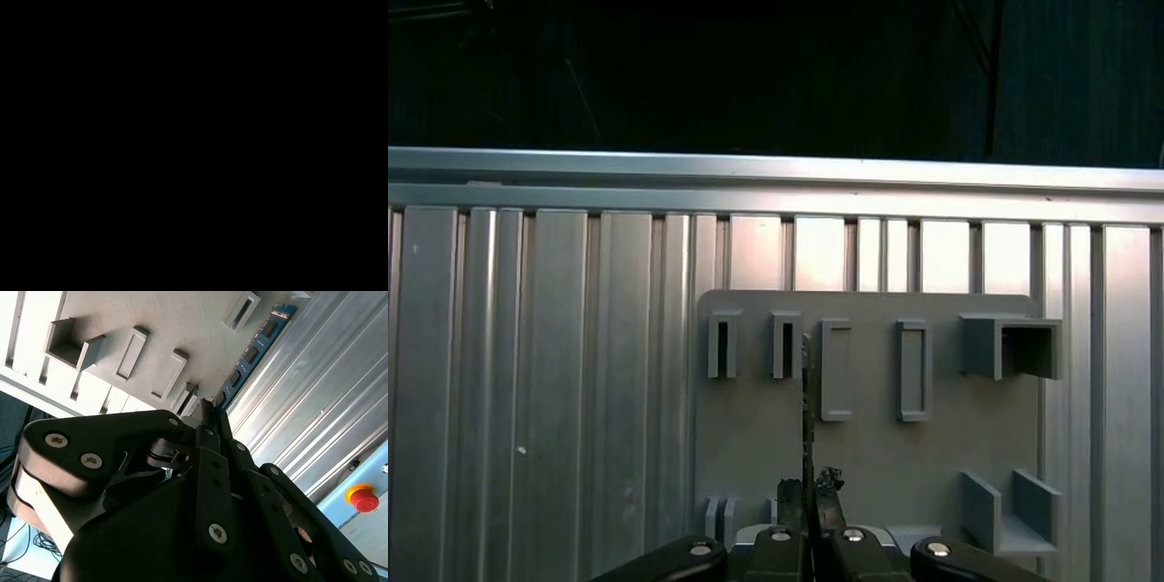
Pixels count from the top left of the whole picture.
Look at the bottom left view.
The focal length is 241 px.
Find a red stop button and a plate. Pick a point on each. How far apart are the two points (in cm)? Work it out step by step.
Red stop button: at (364, 496), depth ≈ 29.6 cm
Plate: at (120, 315), depth ≈ 24.4 cm
Gap across the image ≈ 34.9 cm
Depth gap = 29.6 - 24.4 = 5.2 cm
Total distance = √(gap across the image² + depth gap²) = √(34.9² + 5.2²) = 35.3 cm
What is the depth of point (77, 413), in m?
0.312
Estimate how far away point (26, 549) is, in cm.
154.9
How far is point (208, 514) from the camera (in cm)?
7.2
